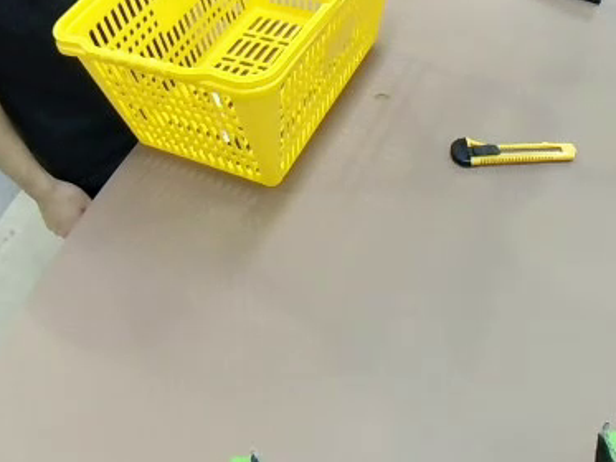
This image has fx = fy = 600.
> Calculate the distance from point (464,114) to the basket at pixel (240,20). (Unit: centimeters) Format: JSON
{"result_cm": 33.8}
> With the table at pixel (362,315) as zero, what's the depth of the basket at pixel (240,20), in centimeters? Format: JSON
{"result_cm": 24.1}
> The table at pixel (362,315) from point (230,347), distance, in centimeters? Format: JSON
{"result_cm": 12.7}
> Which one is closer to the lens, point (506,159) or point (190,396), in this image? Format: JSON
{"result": "point (190,396)"}
